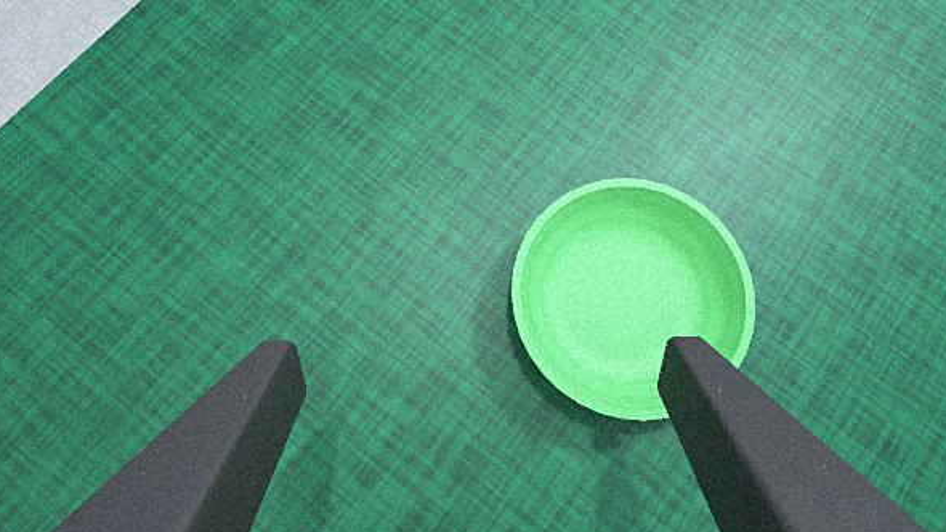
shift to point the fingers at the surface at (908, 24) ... right: 18.1 cm, up: 5.7 cm
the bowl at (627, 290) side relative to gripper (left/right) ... right
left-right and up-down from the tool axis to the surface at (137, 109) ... left: 12.9 cm, up: 3.1 cm
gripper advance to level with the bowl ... 6.7 cm
